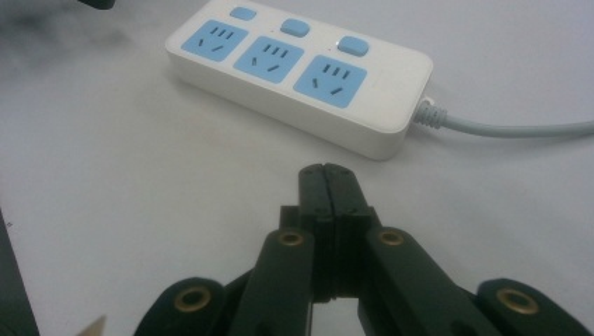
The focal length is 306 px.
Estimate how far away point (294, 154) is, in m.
0.19
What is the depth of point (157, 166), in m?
0.19
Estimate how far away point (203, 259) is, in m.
0.16
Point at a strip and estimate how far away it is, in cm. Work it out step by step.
Position in the image: (301, 69)
Edges: (354, 151), (397, 45)
Apparent size = √((397 − 354)² + (151 − 45)²) = 114 px
True size ≈ 7.4 cm
Distance = focal length × true size / apparent size = 306 × 7.4 / 114 = 19.9 cm
